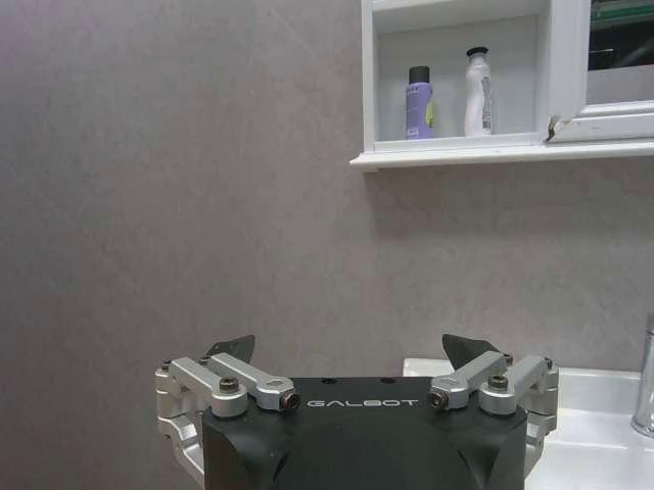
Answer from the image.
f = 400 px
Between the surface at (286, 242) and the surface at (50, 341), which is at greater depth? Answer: the surface at (50, 341)
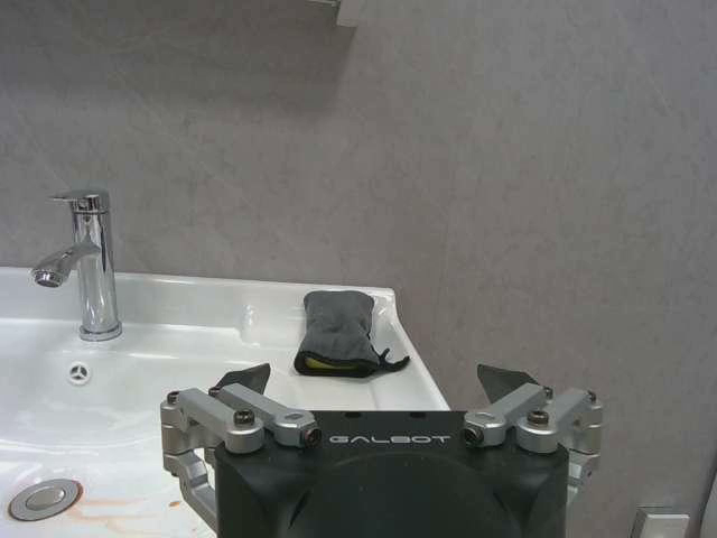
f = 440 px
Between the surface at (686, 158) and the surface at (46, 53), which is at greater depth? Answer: the surface at (686, 158)
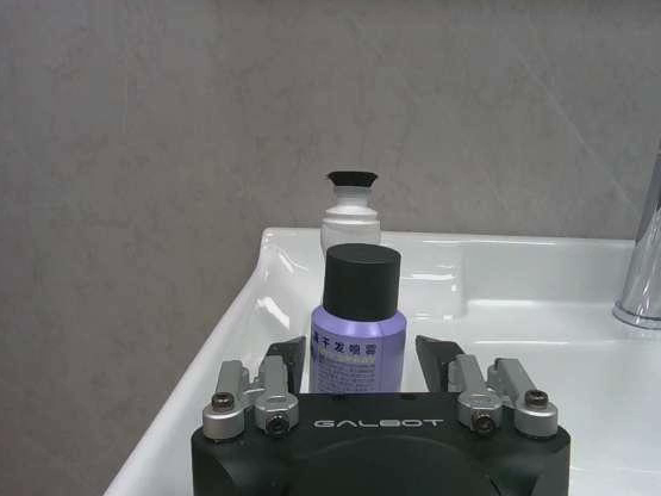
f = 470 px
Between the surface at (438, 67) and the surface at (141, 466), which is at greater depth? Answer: the surface at (438, 67)
